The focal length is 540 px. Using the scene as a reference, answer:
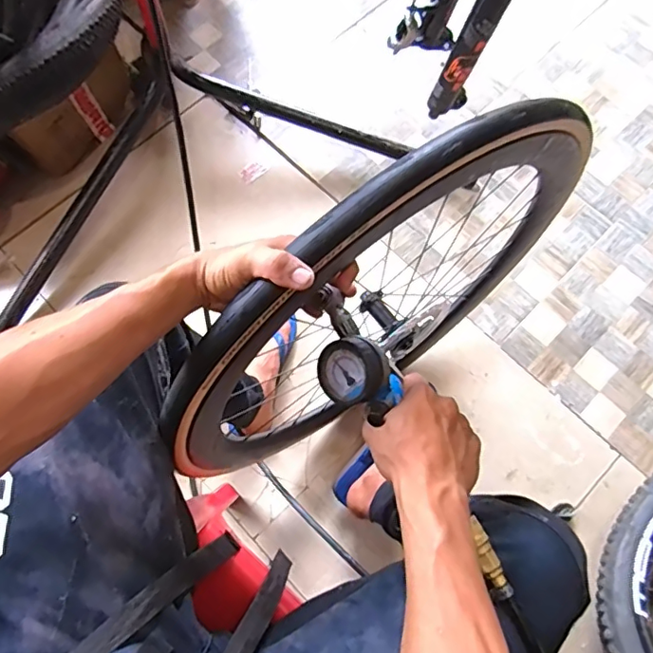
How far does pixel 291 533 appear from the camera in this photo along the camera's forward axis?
3.201ft

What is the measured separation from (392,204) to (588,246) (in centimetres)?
89.0

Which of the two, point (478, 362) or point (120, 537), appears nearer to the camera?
point (120, 537)

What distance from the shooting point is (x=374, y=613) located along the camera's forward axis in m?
0.481

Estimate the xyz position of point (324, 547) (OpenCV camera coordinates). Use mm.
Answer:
(-4, 395, 964)

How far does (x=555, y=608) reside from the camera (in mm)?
495

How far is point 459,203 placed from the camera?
3.896 feet

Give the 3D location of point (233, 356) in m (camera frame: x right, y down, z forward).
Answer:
(-0.083, 0.026, 0.477)

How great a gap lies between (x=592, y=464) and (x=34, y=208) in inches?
49.86

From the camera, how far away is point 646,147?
123.7 centimetres

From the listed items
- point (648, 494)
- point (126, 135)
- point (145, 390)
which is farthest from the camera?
point (126, 135)

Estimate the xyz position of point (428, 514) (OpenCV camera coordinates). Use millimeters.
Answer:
(80, 148, 422)

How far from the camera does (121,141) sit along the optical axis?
3.592 feet

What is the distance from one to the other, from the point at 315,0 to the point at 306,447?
3.686 ft

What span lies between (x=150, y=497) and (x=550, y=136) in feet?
1.739

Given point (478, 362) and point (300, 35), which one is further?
point (300, 35)

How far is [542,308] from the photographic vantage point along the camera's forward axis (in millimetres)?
1114

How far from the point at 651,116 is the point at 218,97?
1.002m

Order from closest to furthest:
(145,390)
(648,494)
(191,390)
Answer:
(191,390), (145,390), (648,494)

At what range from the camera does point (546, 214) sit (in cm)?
79.9

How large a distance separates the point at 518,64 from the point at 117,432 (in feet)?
4.091

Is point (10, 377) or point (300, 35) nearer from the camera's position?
point (10, 377)

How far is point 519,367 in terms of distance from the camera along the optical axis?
1.071 metres
